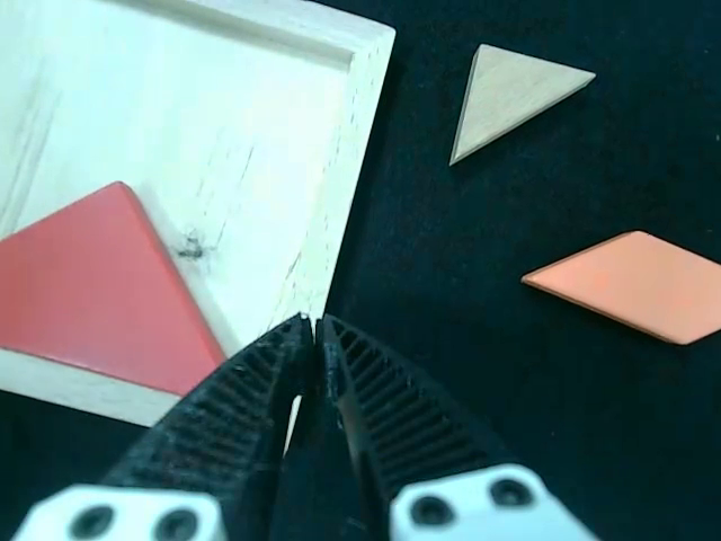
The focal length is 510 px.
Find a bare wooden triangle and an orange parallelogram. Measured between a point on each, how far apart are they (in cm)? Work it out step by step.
Bare wooden triangle: at (513, 96), depth ≈ 14.8 cm
Orange parallelogram: at (631, 284), depth ≈ 14.6 cm
Gap in the image plane ≈ 6.4 cm
Depth gap = 14.8 − 14.6 = 0.2 cm
Distance = √(gap in the image plane² + depth gap²) = √(6.4² + 0.2²) = 6.4 cm
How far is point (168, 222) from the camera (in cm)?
14.8
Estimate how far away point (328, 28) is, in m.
0.15
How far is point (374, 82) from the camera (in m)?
0.15
